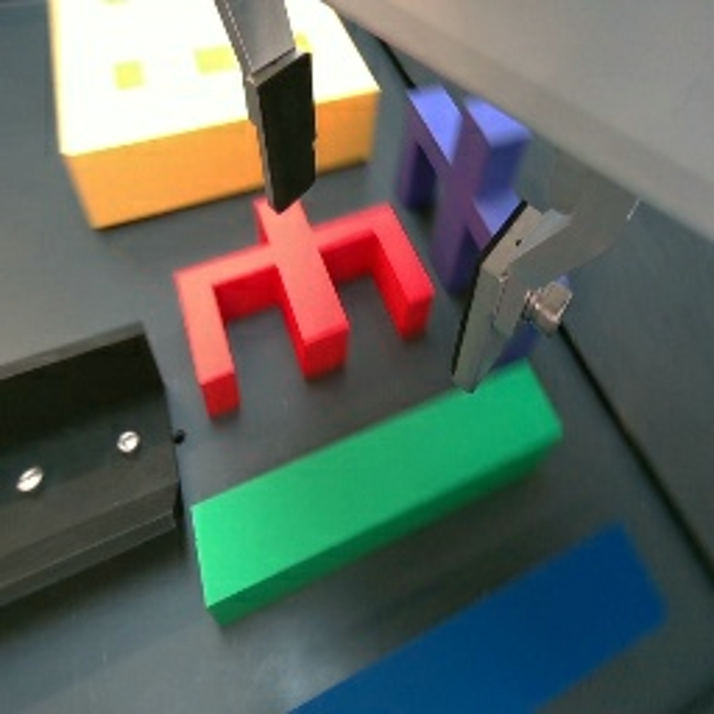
The depth of the spot at x=199, y=140 is 31.5 cm.
The depth of the spot at x=659, y=584 is 24.9 cm.
The depth of the spot at x=709, y=469 is 25.5 cm.
The depth of the spot at x=536, y=486 is 26.9 cm.
The depth of the spot at x=305, y=71 is 15.0 cm.
The depth of the spot at x=274, y=274 is 29.5 cm.
The spot at x=104, y=403 sits 25.4 cm from the camera.
The segment joining the spot at x=104, y=403 and the spot at x=659, y=584 has a length of 33.3 cm.
